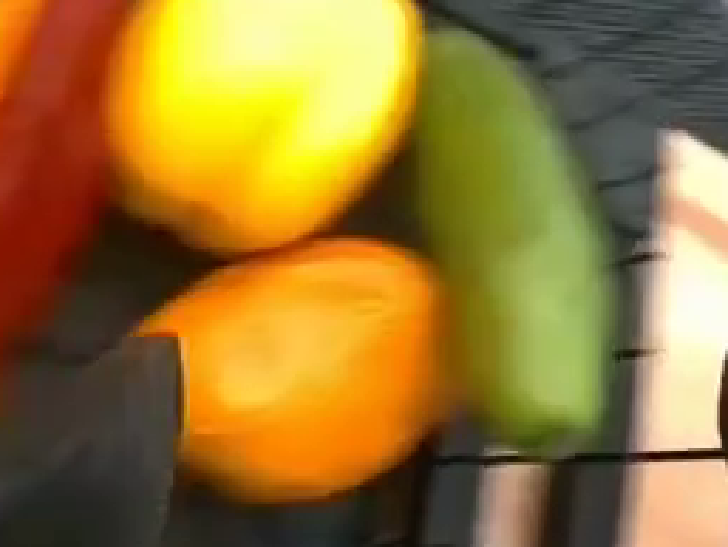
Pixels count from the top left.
Question: Is a rightward sweep from the image centre the one that risks meeting the cucumber at [514, 256]?
Answer: Yes

Question: Tearing strips off a print of this image starting at its bottom, which of the cucumber at [514, 256] or the red chili at [4, 168] is torn away first?
Answer: The cucumber

Question: If someone said the cucumber at [514, 256] is to the right of the yellow pepper at [259, 86] in this photo, would they be right?
Answer: Yes

Question: If a robot asked for the item further left, in the camera's view, chose wrongly, which did it take, the red chili at [4, 168] or the yellow pepper at [259, 86]?
Answer: The yellow pepper

